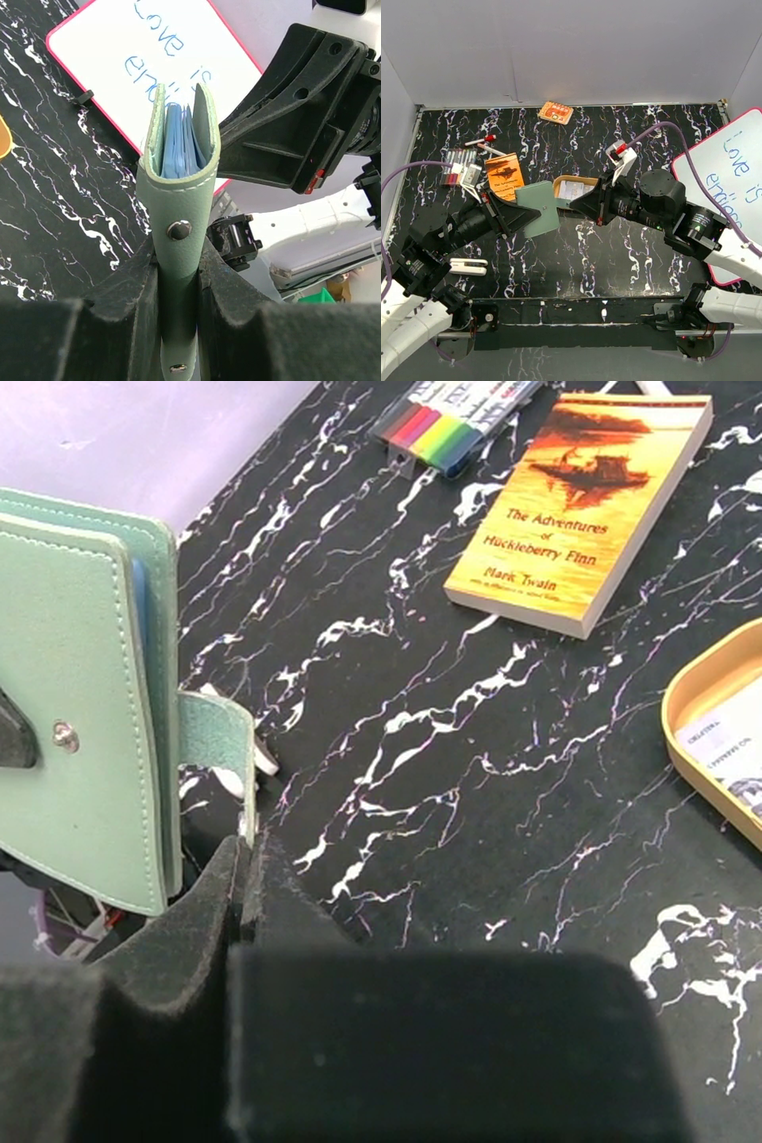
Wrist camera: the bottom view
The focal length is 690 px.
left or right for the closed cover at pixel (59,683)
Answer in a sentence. With respect to the fingers, the closed cover at pixel (59,683) is located on the left.
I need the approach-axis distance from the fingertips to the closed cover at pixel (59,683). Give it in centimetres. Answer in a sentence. Depth-wise, along the approach, the closed cover at pixel (59,683) lies in front of the fingers by 3.9 centimetres.
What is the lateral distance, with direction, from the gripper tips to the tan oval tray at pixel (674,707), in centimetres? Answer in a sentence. Centering the tool tip on the tan oval tray at pixel (674,707) calls for a sideways translation of 22.0 centimetres to the right.
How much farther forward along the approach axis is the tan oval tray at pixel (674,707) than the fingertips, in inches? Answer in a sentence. Depth-wise, along the approach, the tan oval tray at pixel (674,707) lies in front of the fingers by 7.0 inches.
